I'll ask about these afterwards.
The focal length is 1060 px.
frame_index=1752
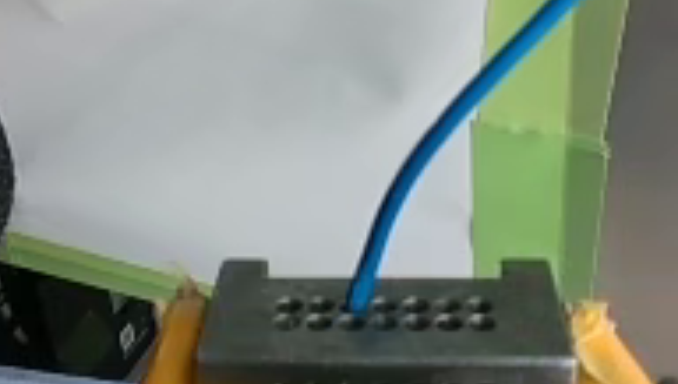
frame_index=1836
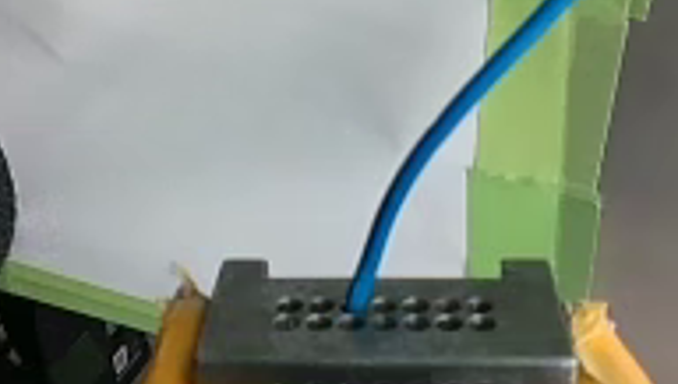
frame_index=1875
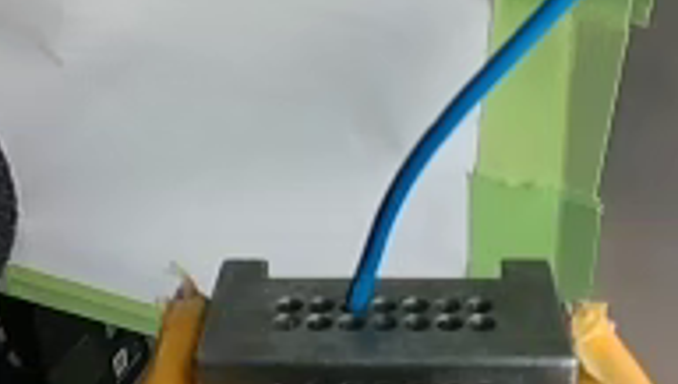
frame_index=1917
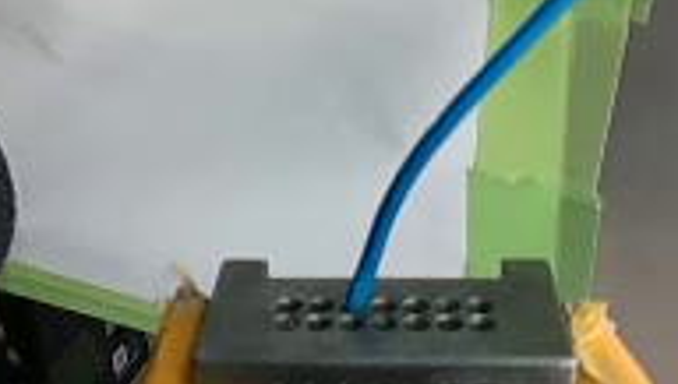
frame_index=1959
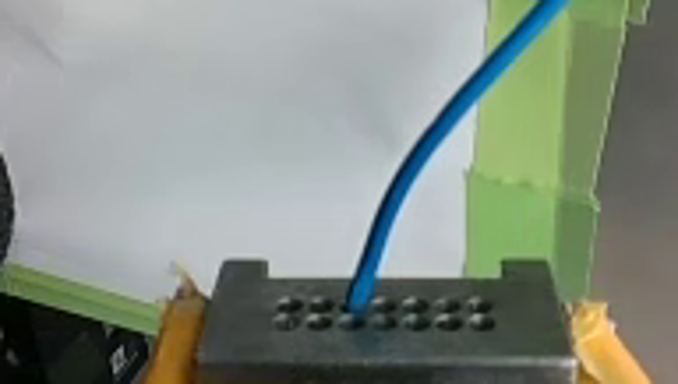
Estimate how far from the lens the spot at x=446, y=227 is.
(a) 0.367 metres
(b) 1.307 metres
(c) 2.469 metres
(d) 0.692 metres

a

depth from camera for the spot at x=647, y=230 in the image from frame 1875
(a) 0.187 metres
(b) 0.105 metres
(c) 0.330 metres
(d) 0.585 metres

c

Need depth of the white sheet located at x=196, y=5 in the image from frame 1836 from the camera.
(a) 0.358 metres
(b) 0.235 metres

a

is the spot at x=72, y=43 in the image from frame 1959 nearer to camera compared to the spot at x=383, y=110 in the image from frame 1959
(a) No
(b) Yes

a

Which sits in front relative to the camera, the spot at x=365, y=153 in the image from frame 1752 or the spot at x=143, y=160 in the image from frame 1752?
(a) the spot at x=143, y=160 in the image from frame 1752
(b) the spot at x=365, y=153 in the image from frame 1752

b

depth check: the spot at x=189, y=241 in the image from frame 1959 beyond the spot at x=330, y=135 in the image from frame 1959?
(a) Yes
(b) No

a

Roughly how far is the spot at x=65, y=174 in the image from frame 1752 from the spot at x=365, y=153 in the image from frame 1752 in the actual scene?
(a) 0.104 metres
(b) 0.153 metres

b

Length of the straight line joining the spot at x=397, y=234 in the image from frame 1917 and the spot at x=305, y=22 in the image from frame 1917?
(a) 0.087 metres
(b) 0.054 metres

a

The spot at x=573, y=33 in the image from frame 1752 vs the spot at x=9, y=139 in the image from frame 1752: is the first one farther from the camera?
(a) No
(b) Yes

a

